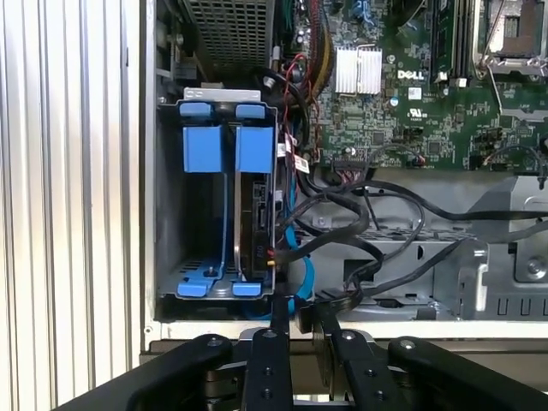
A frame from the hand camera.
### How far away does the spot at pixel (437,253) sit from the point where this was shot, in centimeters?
About 26.4 cm.

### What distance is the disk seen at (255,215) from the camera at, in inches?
About 8.1 in.

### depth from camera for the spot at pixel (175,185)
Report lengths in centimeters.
About 24.3 cm.

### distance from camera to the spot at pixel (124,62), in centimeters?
About 33.9 cm.

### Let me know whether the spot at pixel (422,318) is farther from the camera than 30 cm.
No.

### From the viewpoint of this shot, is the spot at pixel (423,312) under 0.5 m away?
Yes.

